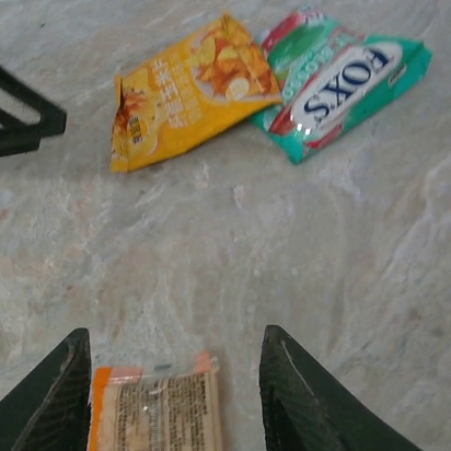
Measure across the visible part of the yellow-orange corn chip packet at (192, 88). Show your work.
Physical size: about 14.3 cm
Opposite edges: (112, 132), (261, 52)
Size in pixels = sqrt((261 - 112)^2 + (132 - 52)^2) = 169 px
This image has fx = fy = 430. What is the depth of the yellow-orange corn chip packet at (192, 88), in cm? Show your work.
Depth = focal length * physical size / size in pixels = 430 * 14.3 / 169 = 36.4 cm
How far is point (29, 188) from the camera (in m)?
0.40
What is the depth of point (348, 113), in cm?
31.2
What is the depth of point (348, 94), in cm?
31.0
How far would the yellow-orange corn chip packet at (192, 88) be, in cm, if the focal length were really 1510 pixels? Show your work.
Depth = focal length * physical size / size in pixels = 1510 * 14.3 / 169 = 127.8 cm
